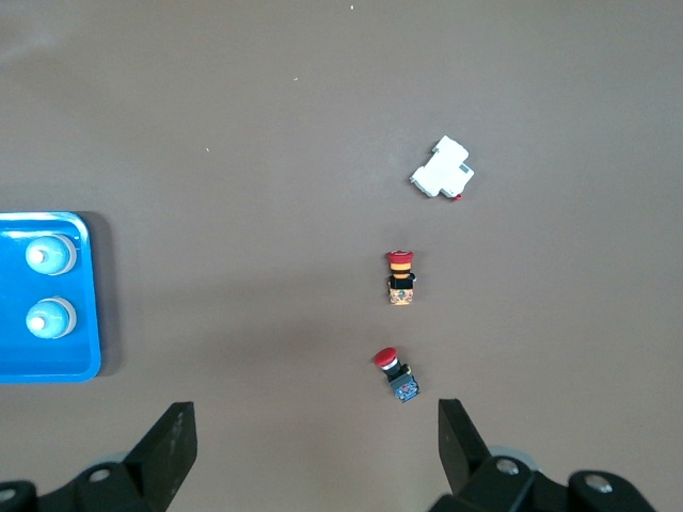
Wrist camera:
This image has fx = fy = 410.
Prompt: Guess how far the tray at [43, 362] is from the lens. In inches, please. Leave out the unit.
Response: 26.1

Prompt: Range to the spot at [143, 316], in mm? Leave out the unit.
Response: 651

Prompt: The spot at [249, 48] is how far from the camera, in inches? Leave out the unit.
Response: 23.5

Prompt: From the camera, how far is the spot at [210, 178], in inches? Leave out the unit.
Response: 24.5

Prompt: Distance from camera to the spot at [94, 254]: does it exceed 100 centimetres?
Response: No

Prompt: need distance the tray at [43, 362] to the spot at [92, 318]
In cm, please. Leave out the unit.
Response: 14.0

